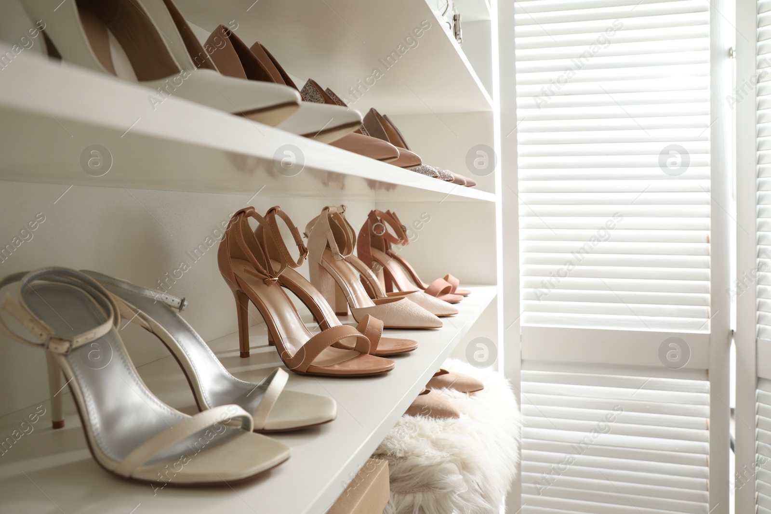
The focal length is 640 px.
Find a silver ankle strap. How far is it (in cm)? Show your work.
Pixel: (139, 290)
Endpoints: (81, 270), (187, 306)
Span in pixels = sqrt((187 - 81)^2 + (306 - 270)^2) = 112 px
Actual span ≈ 8.9 cm
Depth = focal length * actual span / span in pixels = 640 * 8.9 / 112 = 50.9 cm
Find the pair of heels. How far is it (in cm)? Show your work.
Pixel: (285, 327)
Endpoints: (225, 232), (370, 375)
Span in pixels = sqrt((370 - 225)^2 + (375 - 232)^2) = 204 px
Actual span ≈ 21.0 cm
Depth = focal length * actual span / span in pixels = 640 * 21.0 / 204 = 65.9 cm
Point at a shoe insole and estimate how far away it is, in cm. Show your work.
Pixel: (110, 379)
Endpoints: (34, 285), (172, 458)
Span in pixels = sqrt((172 - 34)^2 + (458 - 285)^2) = 221 px
Actual span ≈ 14.6 cm
Depth = focal length * actual span / span in pixels = 640 * 14.6 / 221 = 42.3 cm
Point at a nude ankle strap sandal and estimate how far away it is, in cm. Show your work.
Pixel: (210, 367)
Endpoints: (86, 273), (312, 425)
Span in pixels = sqrt((312 - 86)^2 + (425 - 273)^2) = 272 px
Actual span ≈ 20.9 cm
Depth = focal length * actual span / span in pixels = 640 * 20.9 / 272 = 49.2 cm
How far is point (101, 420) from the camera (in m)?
0.397
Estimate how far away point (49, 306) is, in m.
0.439
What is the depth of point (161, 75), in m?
0.376
